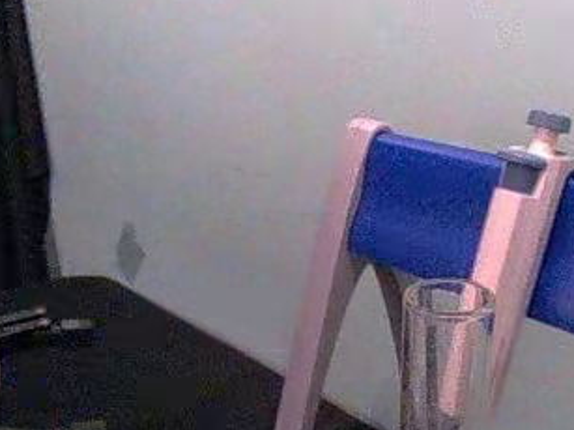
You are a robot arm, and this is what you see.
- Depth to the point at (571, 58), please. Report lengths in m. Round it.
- ~0.41 m
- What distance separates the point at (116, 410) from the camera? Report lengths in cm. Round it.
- ~64 cm
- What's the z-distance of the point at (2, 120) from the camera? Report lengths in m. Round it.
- ~0.98 m
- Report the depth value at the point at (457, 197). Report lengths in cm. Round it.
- ~36 cm
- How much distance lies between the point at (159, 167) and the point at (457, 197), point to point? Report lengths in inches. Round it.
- ~20 in
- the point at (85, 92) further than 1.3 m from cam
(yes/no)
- no
